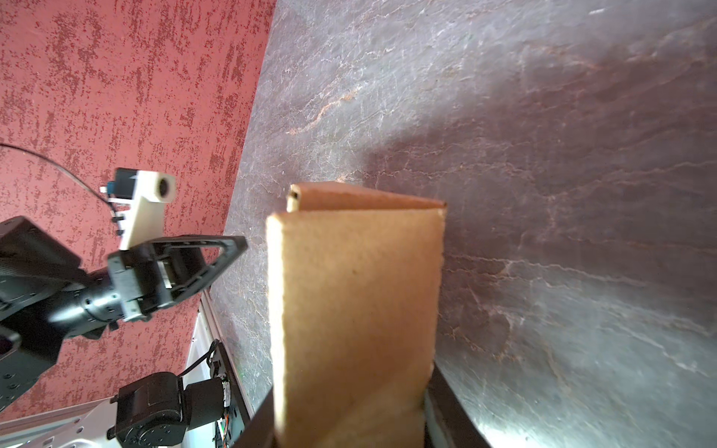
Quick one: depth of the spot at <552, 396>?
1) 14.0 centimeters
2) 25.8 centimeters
1) 14.0 centimeters
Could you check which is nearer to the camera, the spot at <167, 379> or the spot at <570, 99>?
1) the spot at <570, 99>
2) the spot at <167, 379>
1) the spot at <570, 99>
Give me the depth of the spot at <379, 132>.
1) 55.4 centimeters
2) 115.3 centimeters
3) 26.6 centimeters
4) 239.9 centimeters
3) 26.6 centimeters
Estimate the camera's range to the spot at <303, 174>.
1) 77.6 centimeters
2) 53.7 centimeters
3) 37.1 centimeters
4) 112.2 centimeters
3) 37.1 centimeters
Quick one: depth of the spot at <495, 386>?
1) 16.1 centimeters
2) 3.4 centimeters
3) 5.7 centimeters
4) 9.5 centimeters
1) 16.1 centimeters
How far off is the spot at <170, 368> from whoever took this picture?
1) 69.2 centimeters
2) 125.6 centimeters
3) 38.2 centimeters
1) 69.2 centimeters
